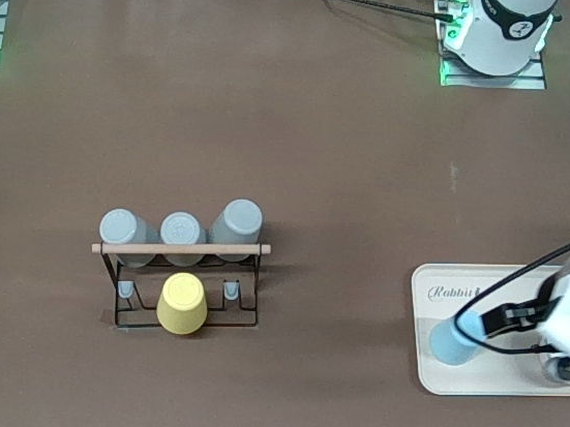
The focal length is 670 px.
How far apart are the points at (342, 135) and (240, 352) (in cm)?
44.5
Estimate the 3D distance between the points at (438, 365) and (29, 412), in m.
0.653
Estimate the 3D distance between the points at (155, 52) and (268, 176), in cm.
33.0
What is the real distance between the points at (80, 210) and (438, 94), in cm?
68.9
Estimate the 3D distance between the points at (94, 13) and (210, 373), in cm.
74.7
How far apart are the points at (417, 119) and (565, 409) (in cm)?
56.2
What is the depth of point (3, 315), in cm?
111.2
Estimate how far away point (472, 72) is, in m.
1.264
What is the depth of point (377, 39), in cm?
128.8
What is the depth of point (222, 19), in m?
1.296
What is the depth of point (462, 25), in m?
1.249
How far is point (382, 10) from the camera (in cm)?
131.0
